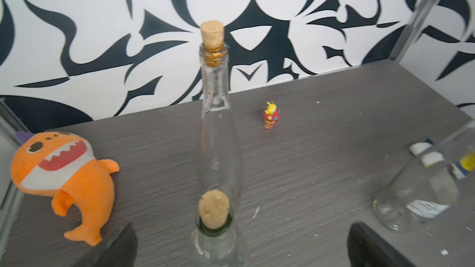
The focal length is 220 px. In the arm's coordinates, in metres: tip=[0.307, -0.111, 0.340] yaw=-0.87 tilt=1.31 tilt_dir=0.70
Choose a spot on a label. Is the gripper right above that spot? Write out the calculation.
Label: pixel (428, 209)
Going straight down, the gripper lands: below the picture
Error right in the picture ~ 0.294 m
Error up in the picture ~ 0.119 m
Picture right, in the arm's axes = (cos(yaw), sin(yaw)) = (cos(-0.87), sin(-0.87)) = (0.645, -0.764)
Picture up, in the arm's axes = (-sin(yaw), cos(yaw)) = (0.764, 0.645)
Move = error right * picture right + error up * picture up = 0.294 * (0.645, -0.764) + 0.119 * (0.764, 0.645) = (0.281, -0.148) m
New position = tip + move = (0.307, -0.111) + (0.281, -0.148) = (0.588, -0.259) m
Length of the move = sqrt(0.281**2 + (-0.148)**2) = 0.318 m
Lined up (within 0.02 m)? 0.318 >= 0.02, so no
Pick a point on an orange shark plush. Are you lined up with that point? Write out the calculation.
Orange shark plush: pixel (61, 174)
Going straight down, the gripper lands: below the picture
Error right in the picture ~ -0.301 m
Error up in the picture ~ 0.180 m
Picture right, in the arm's axes = (cos(yaw), sin(yaw)) = (cos(-0.87), sin(-0.87)) = (0.645, -0.764)
Picture up, in the arm's axes = (-sin(yaw), cos(yaw)) = (0.764, 0.645)
Move = error right * picture right + error up * picture up = -0.301 * (0.645, -0.764) + 0.180 * (0.764, 0.645) = (-0.057, 0.346) m
New position = tip + move = (0.307, -0.111) + (-0.057, 0.346) = (0.250, 0.235) m
Length of the move = sqrt((-0.057)**2 + 0.346**2) = 0.351 m
Lined up (within 0.02 m)? 0.351 >= 0.02, so no
